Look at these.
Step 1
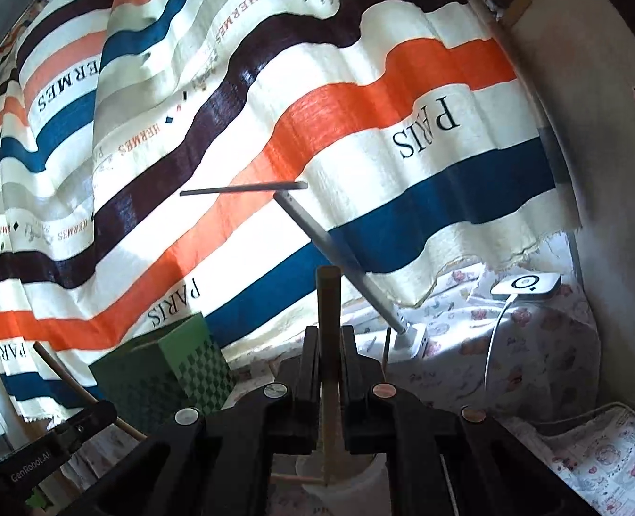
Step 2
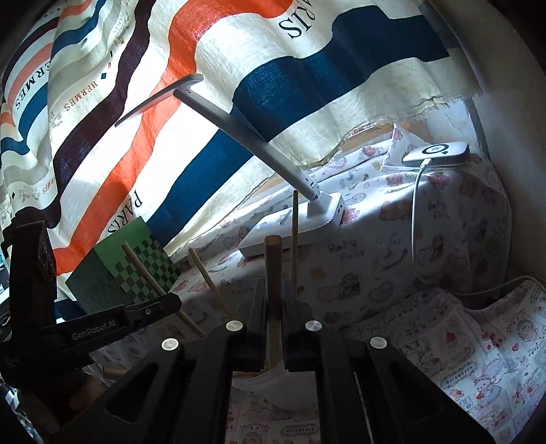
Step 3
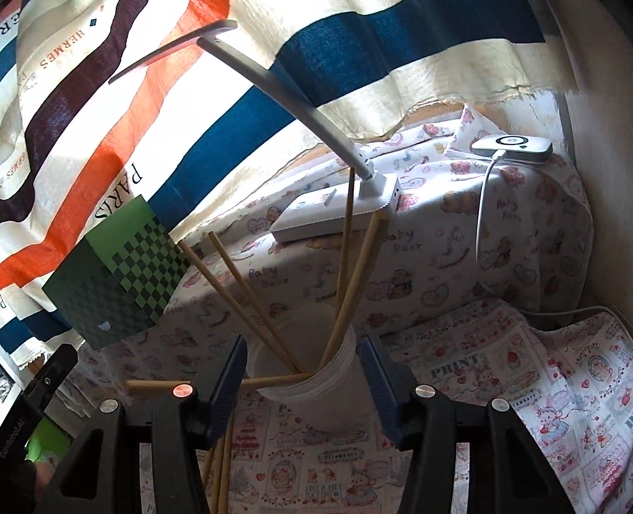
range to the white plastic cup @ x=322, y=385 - 18 centimetres
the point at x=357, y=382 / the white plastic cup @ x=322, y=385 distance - 5 centimetres
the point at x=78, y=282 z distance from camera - 22 centimetres
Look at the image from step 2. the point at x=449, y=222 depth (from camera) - 19 centimetres
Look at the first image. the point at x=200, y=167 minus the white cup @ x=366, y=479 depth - 21 centimetres
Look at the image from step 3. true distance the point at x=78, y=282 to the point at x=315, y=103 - 33 centimetres
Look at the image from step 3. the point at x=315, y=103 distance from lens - 21 centimetres
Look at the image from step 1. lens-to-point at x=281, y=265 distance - 42 centimetres
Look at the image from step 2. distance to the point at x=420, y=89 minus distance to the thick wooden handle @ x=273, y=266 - 2 centimetres
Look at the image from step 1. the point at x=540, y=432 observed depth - 25 centimetres
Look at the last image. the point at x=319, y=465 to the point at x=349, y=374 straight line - 10 centimetres
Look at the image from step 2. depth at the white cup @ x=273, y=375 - 14 centimetres
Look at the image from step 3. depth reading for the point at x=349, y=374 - 20 centimetres
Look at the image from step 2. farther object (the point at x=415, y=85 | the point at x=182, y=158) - The point at x=182, y=158
